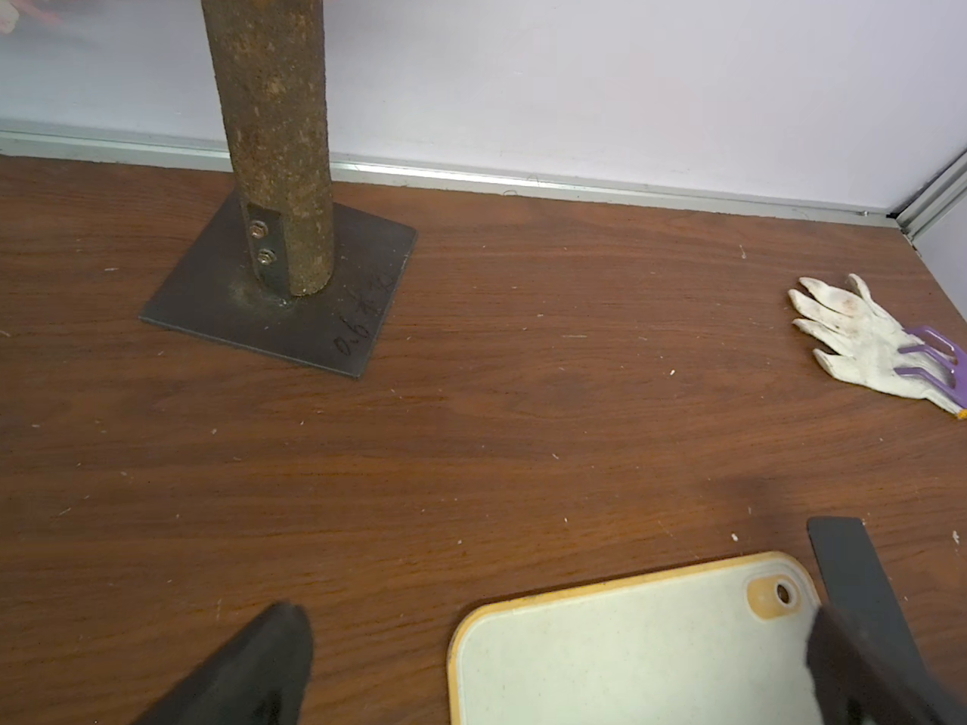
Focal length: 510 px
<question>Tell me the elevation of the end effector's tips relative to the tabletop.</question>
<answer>225 mm</answer>
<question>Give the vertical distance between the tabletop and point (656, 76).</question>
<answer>110 mm</answer>
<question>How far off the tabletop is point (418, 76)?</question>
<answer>79 mm</answer>
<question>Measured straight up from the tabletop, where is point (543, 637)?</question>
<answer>0 mm</answer>
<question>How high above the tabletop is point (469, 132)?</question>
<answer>34 mm</answer>
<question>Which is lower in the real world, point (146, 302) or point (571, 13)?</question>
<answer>Point (146, 302)</answer>
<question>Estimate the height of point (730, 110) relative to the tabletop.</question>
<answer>90 mm</answer>
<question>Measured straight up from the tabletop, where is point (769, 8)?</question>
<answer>182 mm</answer>
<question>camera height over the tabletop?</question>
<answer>327 mm</answer>
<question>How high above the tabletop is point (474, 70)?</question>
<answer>91 mm</answer>
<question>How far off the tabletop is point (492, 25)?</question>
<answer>127 mm</answer>
